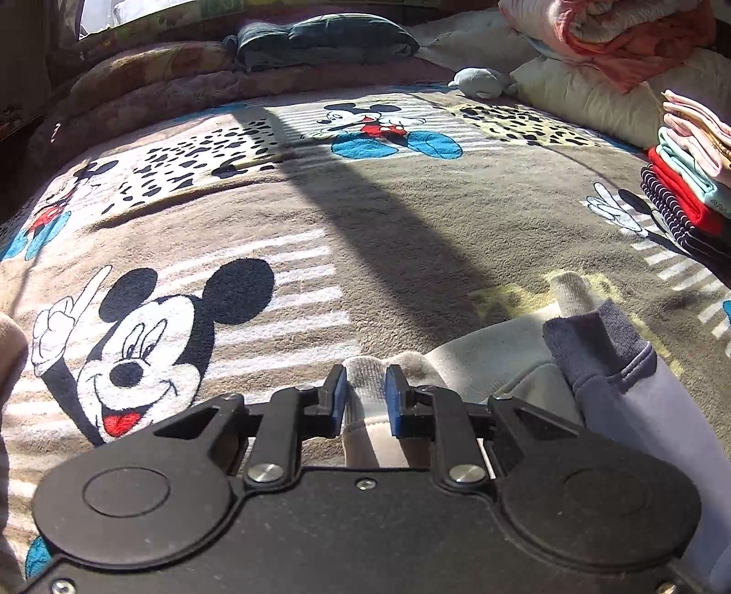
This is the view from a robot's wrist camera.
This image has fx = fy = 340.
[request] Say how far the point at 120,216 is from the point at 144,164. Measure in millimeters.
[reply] around 233 millimeters
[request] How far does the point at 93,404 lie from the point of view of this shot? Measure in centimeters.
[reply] around 15.6 centimeters
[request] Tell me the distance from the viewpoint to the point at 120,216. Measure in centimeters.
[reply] around 32.5 centimeters
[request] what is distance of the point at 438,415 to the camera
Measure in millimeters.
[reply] around 86 millimeters
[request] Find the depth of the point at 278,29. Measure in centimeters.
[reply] around 76.5 centimeters
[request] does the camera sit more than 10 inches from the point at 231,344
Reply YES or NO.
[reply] NO
